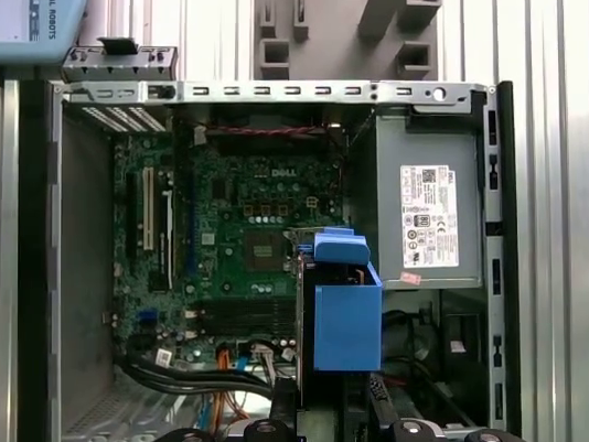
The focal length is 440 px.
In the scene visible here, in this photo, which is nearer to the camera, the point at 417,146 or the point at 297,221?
the point at 417,146

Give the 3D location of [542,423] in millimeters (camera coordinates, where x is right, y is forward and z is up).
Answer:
(282, 484, -231)

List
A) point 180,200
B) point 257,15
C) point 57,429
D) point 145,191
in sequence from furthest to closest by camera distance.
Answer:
point 257,15 > point 145,191 > point 180,200 > point 57,429

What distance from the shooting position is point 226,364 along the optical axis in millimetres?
420

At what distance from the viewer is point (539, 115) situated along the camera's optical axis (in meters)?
0.49

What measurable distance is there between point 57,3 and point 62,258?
284mm

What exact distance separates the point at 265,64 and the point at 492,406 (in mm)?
369

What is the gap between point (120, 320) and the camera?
0.46 metres

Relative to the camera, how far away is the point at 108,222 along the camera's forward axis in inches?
17.87

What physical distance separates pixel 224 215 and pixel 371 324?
360mm

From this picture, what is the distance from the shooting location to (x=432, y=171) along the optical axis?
33.0 cm

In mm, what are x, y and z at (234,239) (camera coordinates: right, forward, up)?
(-63, 465, -20)

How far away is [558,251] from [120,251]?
486 millimetres

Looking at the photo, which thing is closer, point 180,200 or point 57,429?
point 57,429

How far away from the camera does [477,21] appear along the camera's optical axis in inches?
19.51

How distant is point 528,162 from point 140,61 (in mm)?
421

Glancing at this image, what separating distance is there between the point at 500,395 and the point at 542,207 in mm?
261

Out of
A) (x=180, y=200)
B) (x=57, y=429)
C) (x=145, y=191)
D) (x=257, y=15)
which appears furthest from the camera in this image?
(x=257, y=15)

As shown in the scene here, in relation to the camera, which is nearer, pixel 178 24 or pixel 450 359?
pixel 450 359

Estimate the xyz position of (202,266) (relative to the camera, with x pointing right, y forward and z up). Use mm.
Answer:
(-96, 458, -47)

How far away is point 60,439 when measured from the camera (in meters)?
0.31

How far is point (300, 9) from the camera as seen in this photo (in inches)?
18.21

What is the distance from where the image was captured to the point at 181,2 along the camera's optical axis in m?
0.49
